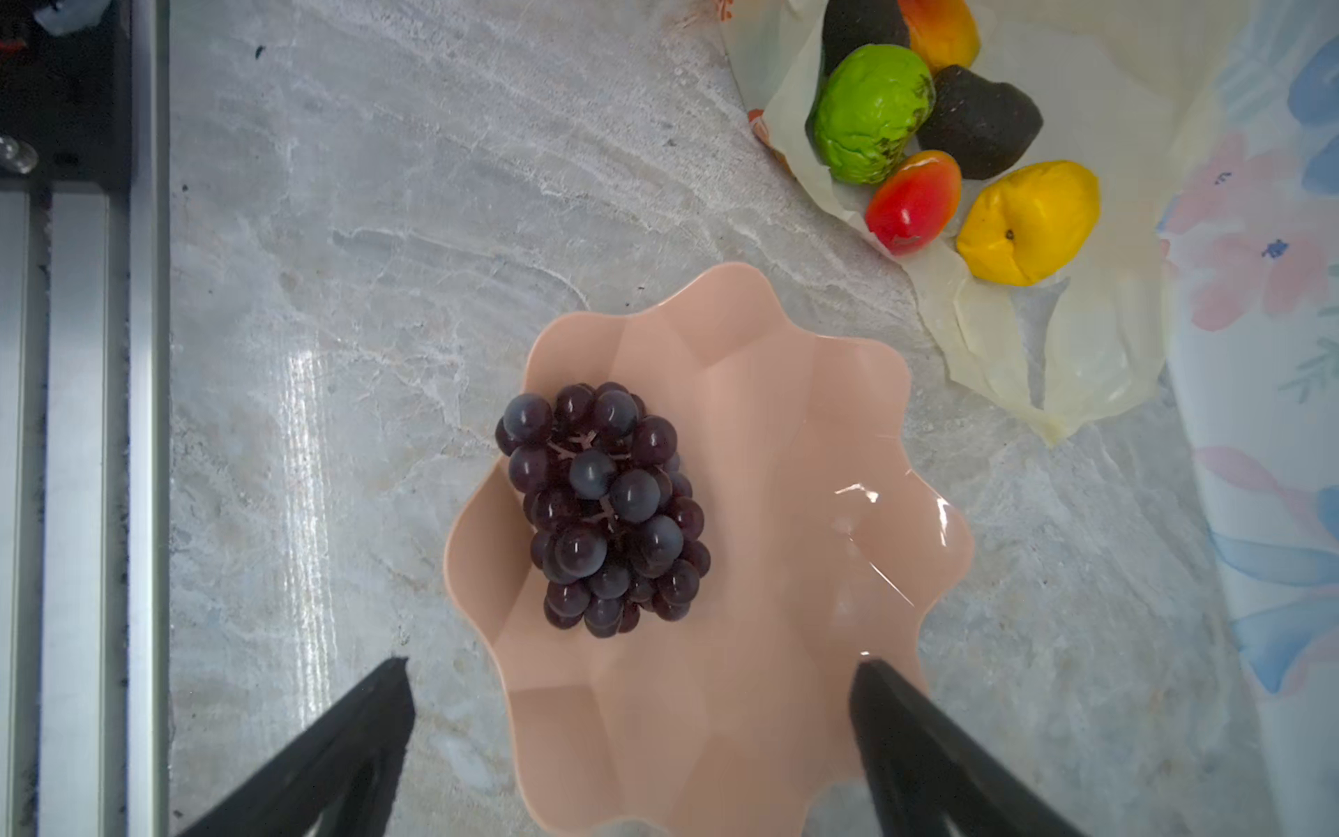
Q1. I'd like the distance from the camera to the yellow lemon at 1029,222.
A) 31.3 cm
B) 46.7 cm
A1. A) 31.3 cm

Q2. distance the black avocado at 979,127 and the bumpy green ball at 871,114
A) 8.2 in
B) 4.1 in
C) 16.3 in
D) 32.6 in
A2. B) 4.1 in

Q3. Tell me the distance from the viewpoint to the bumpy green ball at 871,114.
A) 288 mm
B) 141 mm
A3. A) 288 mm

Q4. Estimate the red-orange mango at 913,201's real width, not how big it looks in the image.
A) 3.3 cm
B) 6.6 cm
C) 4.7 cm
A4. C) 4.7 cm

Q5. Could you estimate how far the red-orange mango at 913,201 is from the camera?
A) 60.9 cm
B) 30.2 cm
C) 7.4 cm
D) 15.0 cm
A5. B) 30.2 cm

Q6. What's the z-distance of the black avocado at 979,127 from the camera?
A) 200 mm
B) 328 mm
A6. B) 328 mm

